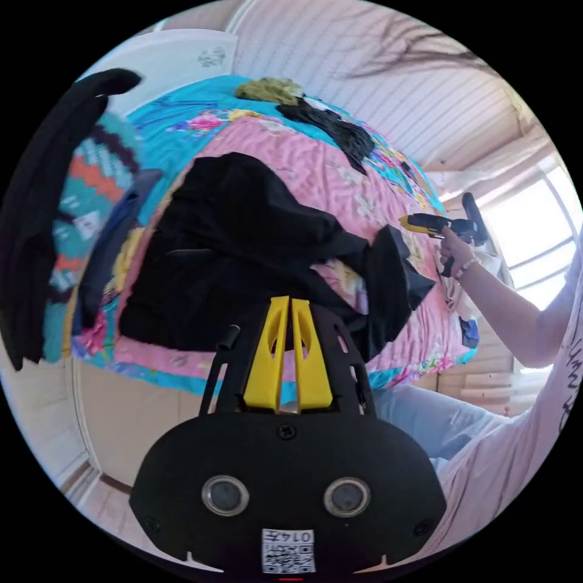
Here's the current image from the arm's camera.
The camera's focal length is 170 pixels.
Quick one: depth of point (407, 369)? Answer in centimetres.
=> I'd say 44 cm.
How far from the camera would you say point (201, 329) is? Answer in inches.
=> 10 in or so.
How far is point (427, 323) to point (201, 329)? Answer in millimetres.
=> Looks like 676 mm.
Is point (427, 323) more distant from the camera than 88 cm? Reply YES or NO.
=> NO.
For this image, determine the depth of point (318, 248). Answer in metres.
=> Somewhere near 0.30 m.
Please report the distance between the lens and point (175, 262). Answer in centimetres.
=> Close to 24 cm.
